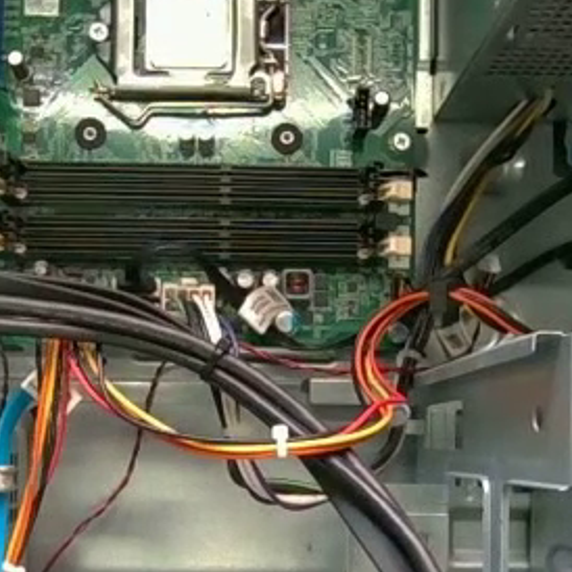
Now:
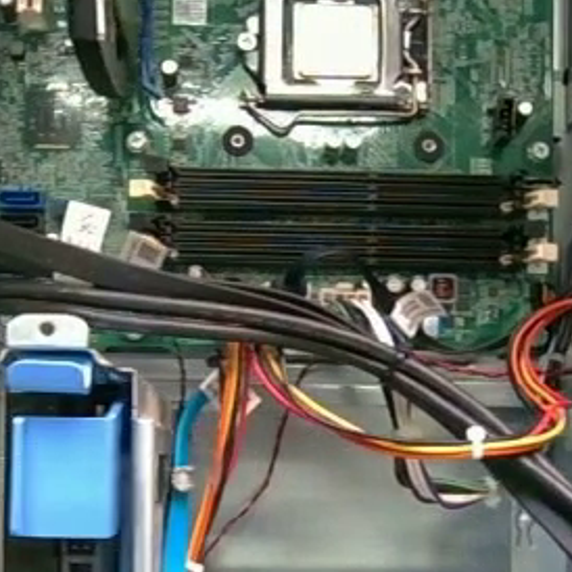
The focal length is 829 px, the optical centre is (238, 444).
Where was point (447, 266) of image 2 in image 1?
[303, 260]
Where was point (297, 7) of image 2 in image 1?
out of view
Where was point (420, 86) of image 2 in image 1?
[277, 76]
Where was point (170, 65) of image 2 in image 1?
[16, 56]
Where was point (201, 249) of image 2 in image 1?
[49, 244]
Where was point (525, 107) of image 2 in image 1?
[381, 97]
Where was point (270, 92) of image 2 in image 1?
[121, 84]
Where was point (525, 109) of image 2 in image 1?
[381, 99]
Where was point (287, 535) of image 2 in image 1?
[147, 537]
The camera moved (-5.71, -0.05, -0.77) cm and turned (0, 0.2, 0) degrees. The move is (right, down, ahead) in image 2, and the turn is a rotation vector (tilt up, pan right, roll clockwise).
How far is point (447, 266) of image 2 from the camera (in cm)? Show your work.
Same point in image 1: (303, 260)
Lens distortion: small
With the camera's turn undone = (303, 260) rotated by (0, -0.2, 0) degrees = (300, 260)
Disparity in x = 300 - 447 = -147 px
Pixels from centre = 300 - 238 = 62 px
Depth = (focal length × move right - pixels from centre × move ahead) / disparity = (829 × (-5.71) - 62 × (-0.77)) / (-147) = (-4733.59 - (-47.74)) / (-147) = -4685.85 / (-147) = 31.9 cm
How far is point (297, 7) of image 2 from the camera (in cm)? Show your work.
Same point in image 1: out of view, so can't triangulate
Depth by eye ≈ 31.6 cm
